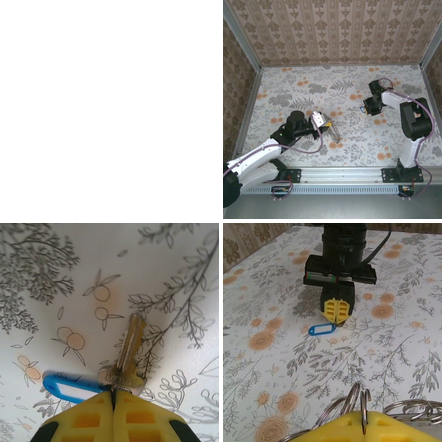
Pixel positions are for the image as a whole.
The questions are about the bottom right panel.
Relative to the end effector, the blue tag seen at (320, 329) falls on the left.
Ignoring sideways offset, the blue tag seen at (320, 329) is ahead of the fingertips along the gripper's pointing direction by 284mm.
